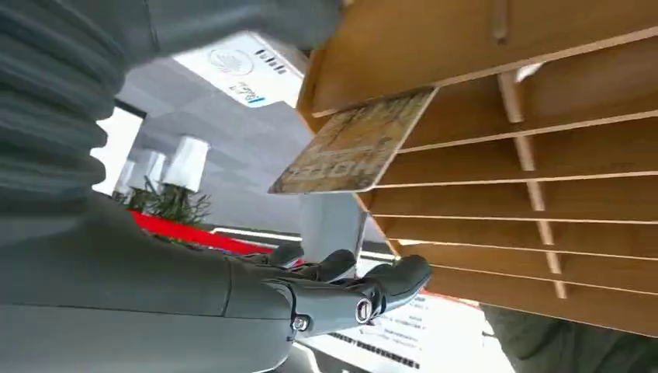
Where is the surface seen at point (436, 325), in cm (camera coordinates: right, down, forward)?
(151.5, 193.6, 474.3)

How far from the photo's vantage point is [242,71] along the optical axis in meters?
0.22

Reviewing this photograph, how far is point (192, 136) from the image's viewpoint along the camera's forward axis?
282.4 cm

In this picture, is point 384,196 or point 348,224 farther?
point 348,224

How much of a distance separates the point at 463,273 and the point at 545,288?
5.1 cm

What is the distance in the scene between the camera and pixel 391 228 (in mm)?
232

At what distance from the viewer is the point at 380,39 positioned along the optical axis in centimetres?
15.9

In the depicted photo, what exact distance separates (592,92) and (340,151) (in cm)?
8.9

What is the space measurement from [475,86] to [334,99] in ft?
0.21

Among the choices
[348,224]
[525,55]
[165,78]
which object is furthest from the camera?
[165,78]

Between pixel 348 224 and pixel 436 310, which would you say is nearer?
pixel 348 224

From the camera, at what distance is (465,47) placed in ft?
0.41

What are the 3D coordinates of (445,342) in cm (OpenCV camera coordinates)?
(159.9, 211.5, 460.0)

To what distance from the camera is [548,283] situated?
20.5 centimetres

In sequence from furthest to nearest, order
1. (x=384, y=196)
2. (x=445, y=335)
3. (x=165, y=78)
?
(x=445, y=335)
(x=165, y=78)
(x=384, y=196)

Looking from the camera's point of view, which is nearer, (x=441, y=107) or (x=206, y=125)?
(x=441, y=107)

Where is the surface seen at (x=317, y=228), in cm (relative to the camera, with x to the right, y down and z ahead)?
(-4.6, 15.3, 130.9)

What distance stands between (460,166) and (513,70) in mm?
55

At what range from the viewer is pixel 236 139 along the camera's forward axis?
265.6 centimetres

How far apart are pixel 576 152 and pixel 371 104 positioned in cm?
8.5

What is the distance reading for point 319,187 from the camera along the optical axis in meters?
0.11

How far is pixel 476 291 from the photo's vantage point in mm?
229

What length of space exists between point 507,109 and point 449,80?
0.078 ft
